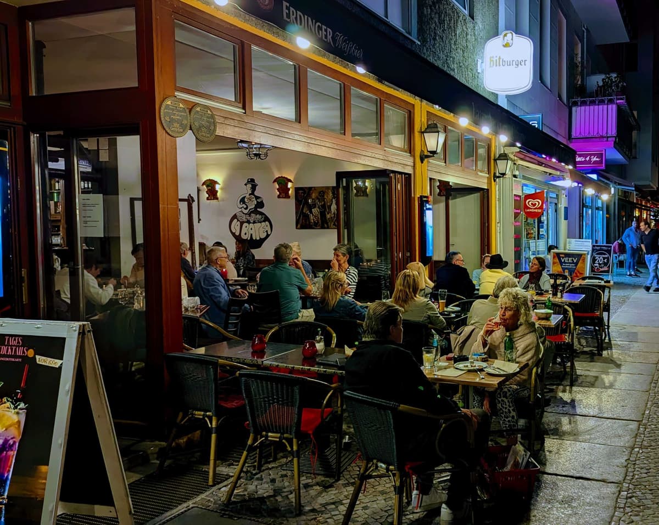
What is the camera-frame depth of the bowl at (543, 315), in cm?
729.7
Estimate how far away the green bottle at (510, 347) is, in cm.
507.0
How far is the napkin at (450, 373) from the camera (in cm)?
462.5
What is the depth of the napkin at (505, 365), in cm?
478.5
